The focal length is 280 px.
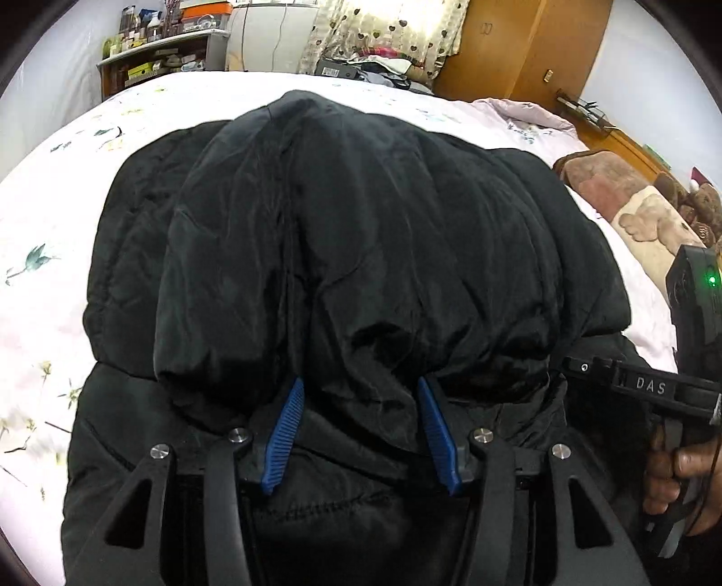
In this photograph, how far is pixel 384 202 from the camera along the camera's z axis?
10.3 centimetres

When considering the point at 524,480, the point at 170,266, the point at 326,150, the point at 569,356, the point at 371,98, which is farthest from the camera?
the point at 371,98

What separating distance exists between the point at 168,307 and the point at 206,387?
0.098 ft

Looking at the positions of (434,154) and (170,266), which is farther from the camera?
(434,154)

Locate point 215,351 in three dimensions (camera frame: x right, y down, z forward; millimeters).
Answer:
(-44, 13, 78)

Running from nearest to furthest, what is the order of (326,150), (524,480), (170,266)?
(524,480)
(170,266)
(326,150)

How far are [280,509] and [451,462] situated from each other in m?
0.057

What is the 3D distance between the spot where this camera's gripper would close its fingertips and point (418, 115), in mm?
686

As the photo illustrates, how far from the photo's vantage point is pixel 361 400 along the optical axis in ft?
0.310

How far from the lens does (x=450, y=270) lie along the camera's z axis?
0.107m

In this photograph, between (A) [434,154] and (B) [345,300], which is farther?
(A) [434,154]

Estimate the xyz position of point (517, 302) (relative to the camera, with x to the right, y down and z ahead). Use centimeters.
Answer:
(7.1, -0.3, 10.8)

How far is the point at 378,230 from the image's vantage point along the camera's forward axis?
0.329 ft

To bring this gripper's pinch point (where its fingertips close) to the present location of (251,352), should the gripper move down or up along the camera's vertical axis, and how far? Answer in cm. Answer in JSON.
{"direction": "up", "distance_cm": 2.1}

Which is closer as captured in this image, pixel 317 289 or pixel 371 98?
pixel 317 289

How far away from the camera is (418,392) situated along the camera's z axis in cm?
10.3

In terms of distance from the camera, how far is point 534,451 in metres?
0.064

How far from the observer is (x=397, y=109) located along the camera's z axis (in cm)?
54.7

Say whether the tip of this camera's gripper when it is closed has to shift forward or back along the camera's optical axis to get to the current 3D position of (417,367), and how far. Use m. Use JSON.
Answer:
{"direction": "back", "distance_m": 0.028}

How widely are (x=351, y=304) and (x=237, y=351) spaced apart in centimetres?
4.1

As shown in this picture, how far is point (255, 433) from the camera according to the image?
0.073 metres

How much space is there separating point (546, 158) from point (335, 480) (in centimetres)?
117.6

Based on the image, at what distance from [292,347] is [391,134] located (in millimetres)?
115

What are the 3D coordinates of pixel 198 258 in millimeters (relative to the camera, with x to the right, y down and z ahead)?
(-54, -17, 83)

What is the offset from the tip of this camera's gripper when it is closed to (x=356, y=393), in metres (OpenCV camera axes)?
(0.000, -0.005, -0.036)

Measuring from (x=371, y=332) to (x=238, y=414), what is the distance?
0.058 meters

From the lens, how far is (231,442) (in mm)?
67
